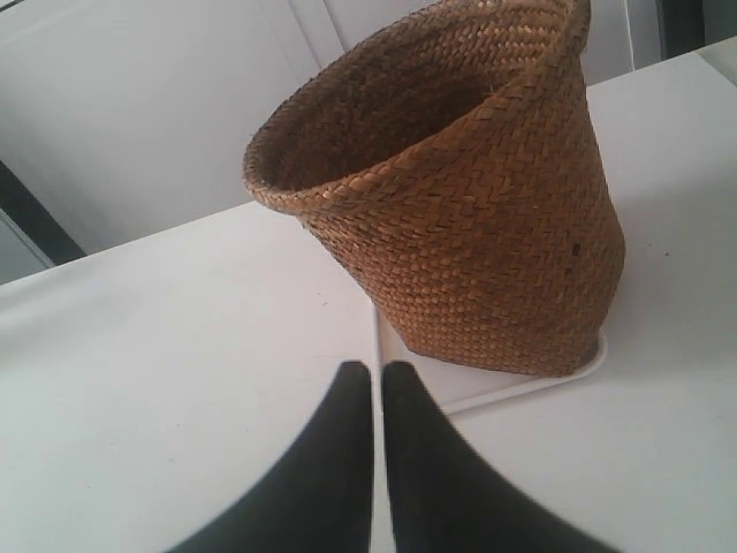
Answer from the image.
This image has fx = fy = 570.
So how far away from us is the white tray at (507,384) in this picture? I'd estimate 458 millimeters.
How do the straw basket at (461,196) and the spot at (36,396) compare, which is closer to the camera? the straw basket at (461,196)
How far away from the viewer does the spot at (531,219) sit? 353 millimeters.
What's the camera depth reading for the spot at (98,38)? It's 1222 millimeters away.
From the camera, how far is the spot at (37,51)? Looks like 1247 millimeters.
